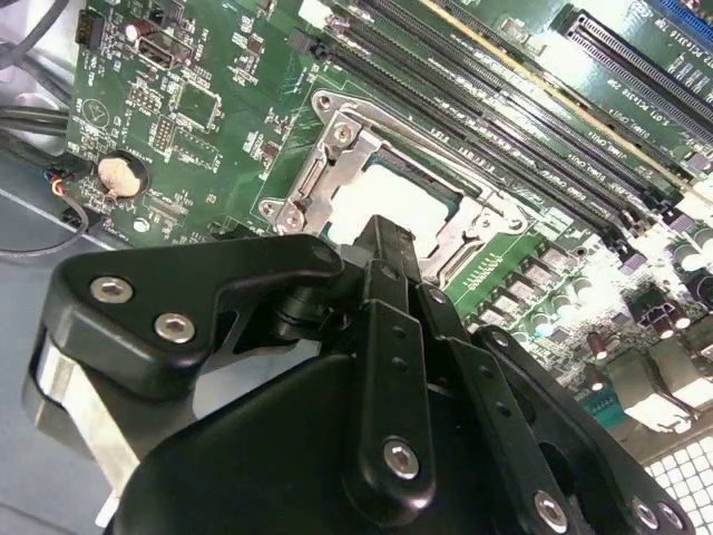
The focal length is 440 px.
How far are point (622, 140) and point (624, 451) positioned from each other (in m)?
0.119

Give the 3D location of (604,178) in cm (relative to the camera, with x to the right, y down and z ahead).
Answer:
(9.8, -3.4, 17.2)

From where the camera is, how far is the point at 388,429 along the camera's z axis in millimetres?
67

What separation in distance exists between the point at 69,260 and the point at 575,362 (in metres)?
0.232

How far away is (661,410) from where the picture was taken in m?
0.198

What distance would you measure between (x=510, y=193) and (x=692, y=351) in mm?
113

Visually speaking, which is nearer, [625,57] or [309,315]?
[309,315]

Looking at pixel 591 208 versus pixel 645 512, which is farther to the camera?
pixel 591 208

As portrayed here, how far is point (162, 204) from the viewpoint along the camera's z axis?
8.44 inches

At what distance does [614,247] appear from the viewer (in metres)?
0.174

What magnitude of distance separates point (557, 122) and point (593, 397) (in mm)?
156

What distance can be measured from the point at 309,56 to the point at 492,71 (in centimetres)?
6.8

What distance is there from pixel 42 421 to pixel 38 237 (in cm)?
16.8

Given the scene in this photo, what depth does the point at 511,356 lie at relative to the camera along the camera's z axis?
11.3 cm

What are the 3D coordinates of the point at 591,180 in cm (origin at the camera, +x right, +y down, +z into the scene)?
(9.3, -3.4, 17.3)

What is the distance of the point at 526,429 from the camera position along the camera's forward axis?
8.1 centimetres

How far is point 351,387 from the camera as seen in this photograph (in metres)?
0.079

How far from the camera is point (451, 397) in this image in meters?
0.092

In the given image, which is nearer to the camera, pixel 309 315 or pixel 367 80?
pixel 309 315

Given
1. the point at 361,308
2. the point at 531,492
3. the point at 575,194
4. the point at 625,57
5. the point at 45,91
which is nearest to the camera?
the point at 531,492

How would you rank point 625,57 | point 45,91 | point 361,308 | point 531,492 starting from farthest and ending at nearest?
point 45,91, point 625,57, point 361,308, point 531,492

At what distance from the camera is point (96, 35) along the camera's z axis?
6.76 inches

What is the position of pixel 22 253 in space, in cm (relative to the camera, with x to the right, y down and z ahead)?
(-14.8, -0.5, 19.4)
